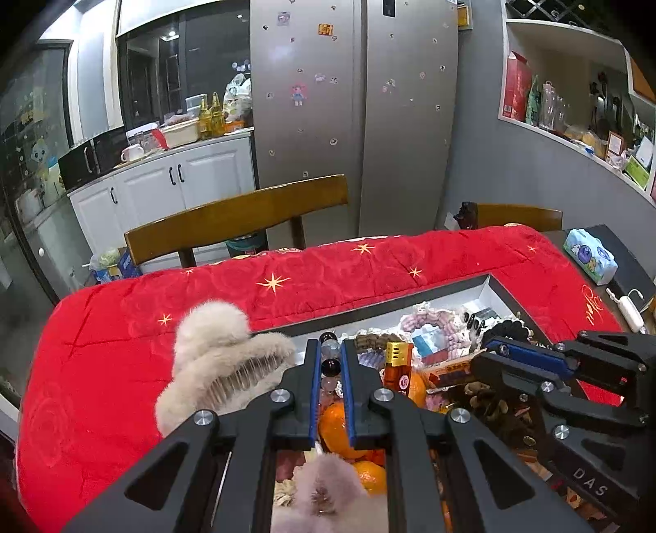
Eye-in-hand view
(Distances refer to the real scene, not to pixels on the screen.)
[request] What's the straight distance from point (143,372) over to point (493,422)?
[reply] About 11.8 in, straight-line.
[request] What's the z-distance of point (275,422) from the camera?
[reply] The camera is 2.7 in from point (275,422).
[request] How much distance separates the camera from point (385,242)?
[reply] Maybe 13.3 in.
